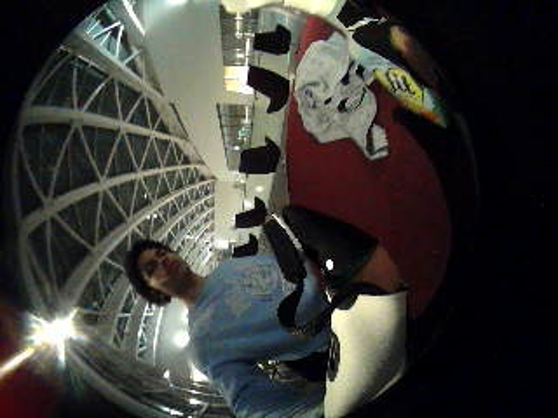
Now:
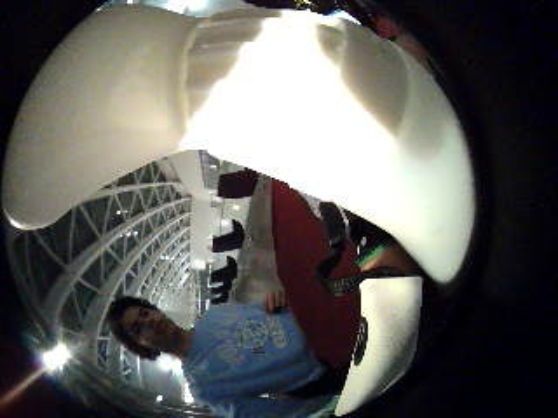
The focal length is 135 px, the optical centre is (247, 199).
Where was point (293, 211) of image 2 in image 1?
[303, 149]
